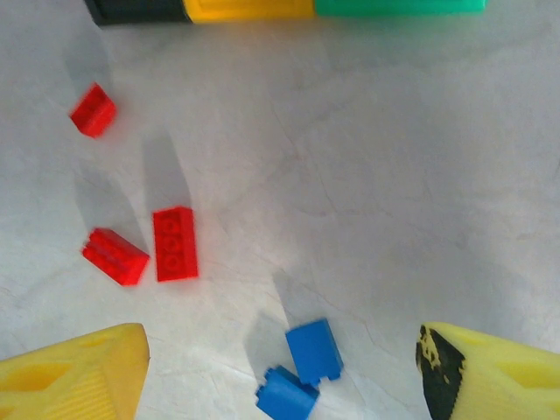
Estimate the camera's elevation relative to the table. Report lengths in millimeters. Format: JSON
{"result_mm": 274}
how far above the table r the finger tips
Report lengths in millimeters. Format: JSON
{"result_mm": 182}
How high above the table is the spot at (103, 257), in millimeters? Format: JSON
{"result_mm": 21}
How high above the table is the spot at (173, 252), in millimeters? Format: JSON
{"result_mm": 20}
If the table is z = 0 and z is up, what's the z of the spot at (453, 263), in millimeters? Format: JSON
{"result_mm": 0}
